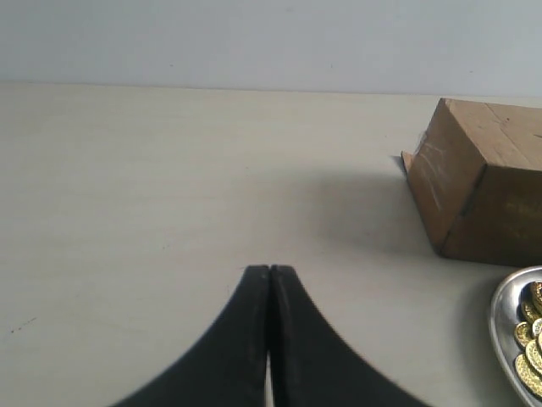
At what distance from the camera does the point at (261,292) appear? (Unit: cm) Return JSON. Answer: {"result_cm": 10}
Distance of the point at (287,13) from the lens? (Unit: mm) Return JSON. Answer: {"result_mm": 626}
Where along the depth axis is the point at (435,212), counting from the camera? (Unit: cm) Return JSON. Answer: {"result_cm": 41}
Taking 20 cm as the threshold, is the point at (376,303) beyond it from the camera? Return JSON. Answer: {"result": true}
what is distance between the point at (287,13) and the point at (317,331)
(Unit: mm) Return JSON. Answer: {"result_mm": 613}
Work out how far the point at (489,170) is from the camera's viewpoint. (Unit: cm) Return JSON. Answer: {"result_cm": 34}
